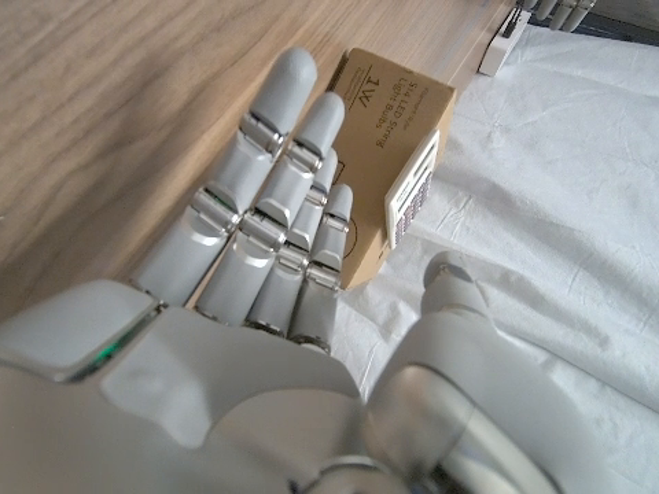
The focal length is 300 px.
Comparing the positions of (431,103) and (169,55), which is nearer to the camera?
(169,55)

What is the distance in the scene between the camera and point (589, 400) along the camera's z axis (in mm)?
575

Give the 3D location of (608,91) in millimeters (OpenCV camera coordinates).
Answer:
(668, -346, 803)

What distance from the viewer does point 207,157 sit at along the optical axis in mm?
167

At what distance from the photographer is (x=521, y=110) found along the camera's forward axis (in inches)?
31.53

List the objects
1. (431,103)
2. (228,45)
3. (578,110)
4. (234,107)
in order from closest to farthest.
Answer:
(228,45) → (234,107) → (431,103) → (578,110)

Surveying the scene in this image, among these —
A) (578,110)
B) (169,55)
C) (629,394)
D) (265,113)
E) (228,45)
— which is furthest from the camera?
(578,110)

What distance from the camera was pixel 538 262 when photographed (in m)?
0.679

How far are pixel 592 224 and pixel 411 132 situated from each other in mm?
655

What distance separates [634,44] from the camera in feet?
2.783

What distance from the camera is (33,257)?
0.111m

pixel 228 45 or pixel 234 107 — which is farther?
pixel 234 107

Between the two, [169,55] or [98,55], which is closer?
[98,55]

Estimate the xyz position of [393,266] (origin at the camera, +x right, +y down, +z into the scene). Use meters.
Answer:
(0.138, 0.041, 0.683)

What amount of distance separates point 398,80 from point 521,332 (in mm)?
547

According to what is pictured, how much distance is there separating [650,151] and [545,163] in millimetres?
211

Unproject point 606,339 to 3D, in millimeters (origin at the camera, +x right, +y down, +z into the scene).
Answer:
(476, 149, 567)

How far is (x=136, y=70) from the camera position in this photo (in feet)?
0.373

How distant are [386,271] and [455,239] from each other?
0.555 feet

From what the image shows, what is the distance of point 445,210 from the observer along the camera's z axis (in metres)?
0.741

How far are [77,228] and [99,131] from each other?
0.040 meters

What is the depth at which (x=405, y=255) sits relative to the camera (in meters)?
0.690
